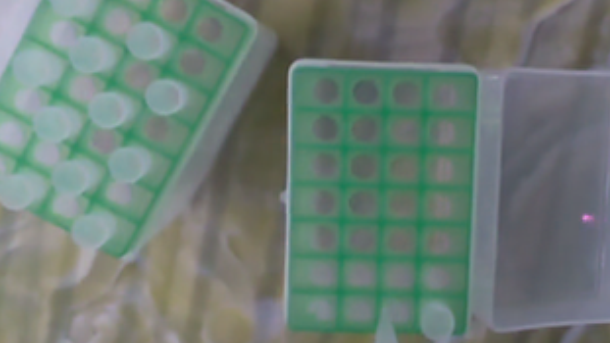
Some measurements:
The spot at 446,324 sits 39.9 cm from the camera.
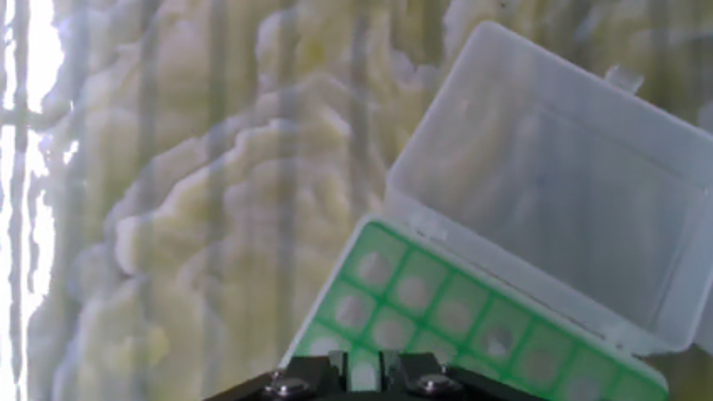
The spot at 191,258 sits 42.5 cm from the camera.
